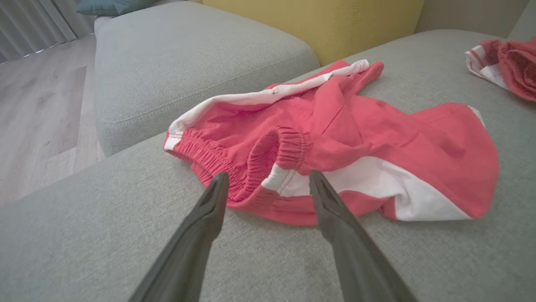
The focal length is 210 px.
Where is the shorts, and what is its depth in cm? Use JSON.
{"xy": [356, 134], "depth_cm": 18.0}
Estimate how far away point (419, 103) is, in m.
0.24
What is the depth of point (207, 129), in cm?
18.9
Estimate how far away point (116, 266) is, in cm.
15.1
